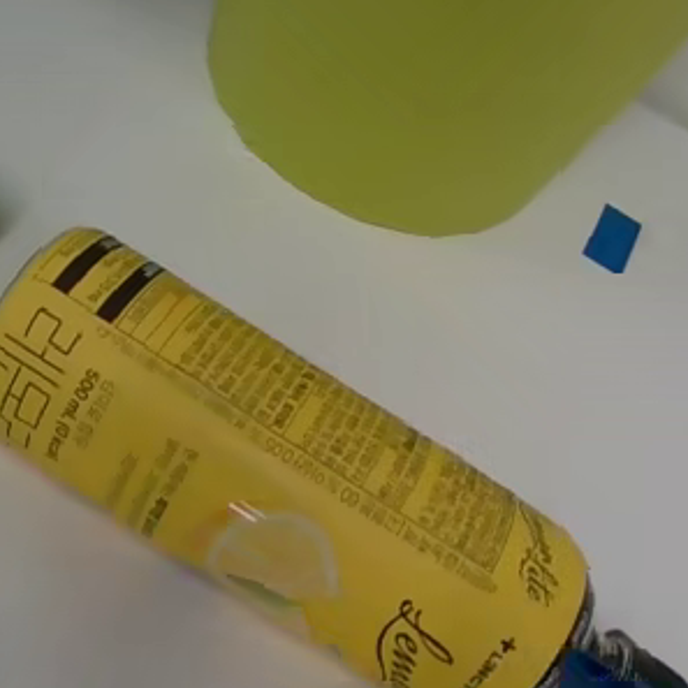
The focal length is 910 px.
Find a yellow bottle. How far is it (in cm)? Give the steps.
Pixel: (133, 388)
Edges: (250, 603), (375, 405)
Span in the image = sqrt((375 - 250)^2 + (603 - 405)^2) = 234 px
Real span ≈ 6.1 cm
Distance = focal length * real span / span in the image = 910 * 6.1 / 234 = 23.7 cm
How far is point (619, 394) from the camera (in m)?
0.344
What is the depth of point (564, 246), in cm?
37.6
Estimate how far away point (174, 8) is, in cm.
38.2
